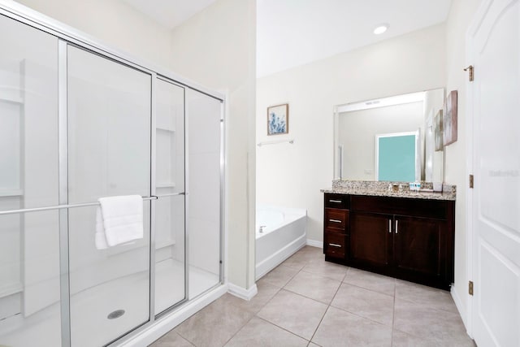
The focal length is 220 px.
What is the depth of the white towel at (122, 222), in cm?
134.9
